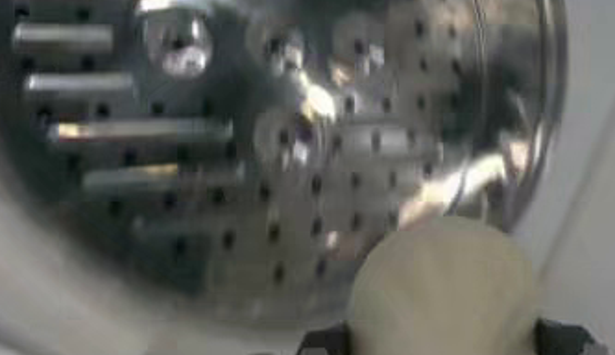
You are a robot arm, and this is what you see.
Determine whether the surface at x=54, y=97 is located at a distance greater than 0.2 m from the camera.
Yes.
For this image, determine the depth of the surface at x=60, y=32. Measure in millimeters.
It's 312 mm away.
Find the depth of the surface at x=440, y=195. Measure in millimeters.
Roughly 365 mm.
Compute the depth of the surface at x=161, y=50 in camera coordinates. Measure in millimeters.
It's 328 mm away.
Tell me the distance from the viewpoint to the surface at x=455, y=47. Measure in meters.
Roughly 0.375 m.
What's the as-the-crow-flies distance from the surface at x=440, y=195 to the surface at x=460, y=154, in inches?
Estimated: 1.1 in.
